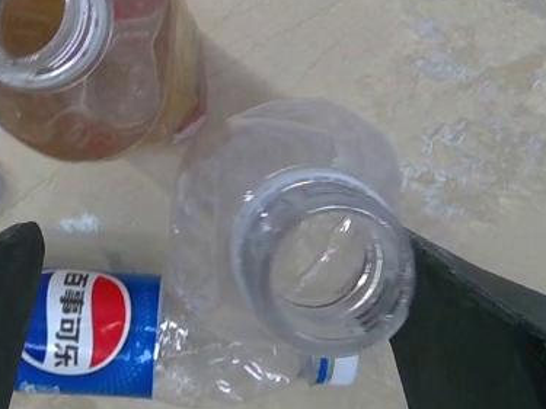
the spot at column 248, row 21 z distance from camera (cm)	28.6
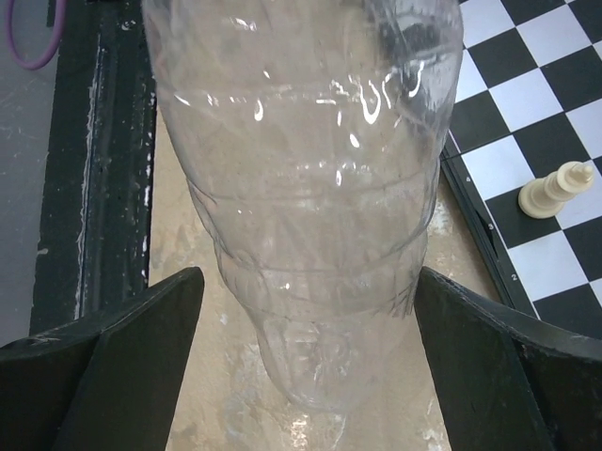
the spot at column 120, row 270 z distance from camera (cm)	31.9
